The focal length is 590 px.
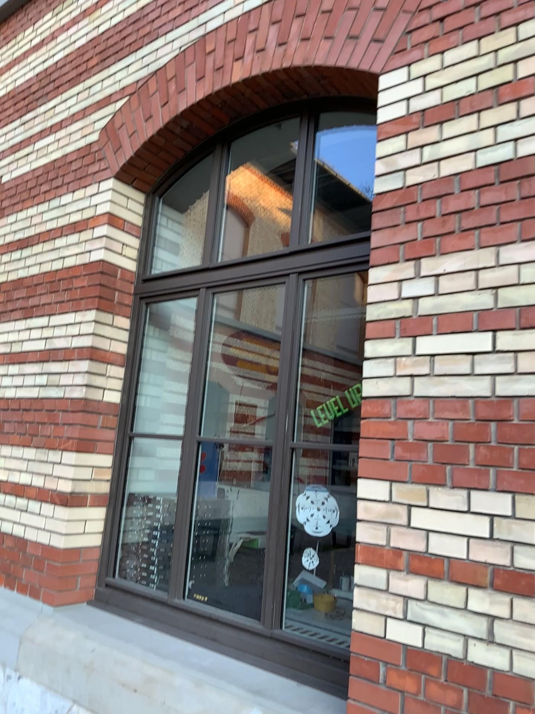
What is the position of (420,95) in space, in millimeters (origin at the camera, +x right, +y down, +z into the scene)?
(571, -940, 2189)

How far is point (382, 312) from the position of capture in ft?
7.03

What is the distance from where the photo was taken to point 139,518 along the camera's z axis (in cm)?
338

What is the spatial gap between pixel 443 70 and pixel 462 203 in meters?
0.54

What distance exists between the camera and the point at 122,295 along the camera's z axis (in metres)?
3.29

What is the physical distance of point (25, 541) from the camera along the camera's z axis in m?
3.24

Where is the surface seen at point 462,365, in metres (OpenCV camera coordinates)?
(0.63, 0.05, 1.89)

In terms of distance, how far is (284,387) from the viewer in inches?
102

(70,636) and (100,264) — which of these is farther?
(100,264)

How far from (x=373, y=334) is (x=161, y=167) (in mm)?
1910

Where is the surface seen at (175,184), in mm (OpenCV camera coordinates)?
(-547, -994, 3566)

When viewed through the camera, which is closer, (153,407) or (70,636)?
(70,636)

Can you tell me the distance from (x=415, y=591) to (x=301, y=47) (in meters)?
2.28

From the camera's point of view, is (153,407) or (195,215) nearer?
(153,407)

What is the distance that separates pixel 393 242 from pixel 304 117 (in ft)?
4.04

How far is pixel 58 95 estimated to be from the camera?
401cm

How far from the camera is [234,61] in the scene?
293cm

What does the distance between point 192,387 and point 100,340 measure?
2.19ft

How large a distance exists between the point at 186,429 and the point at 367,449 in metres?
1.18

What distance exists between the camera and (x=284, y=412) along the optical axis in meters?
2.58

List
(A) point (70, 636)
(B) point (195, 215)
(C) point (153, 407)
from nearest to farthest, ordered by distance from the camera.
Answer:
(A) point (70, 636) → (C) point (153, 407) → (B) point (195, 215)

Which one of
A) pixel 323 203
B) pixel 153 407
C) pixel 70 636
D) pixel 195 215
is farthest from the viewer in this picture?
pixel 323 203

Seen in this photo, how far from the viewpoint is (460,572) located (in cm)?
178
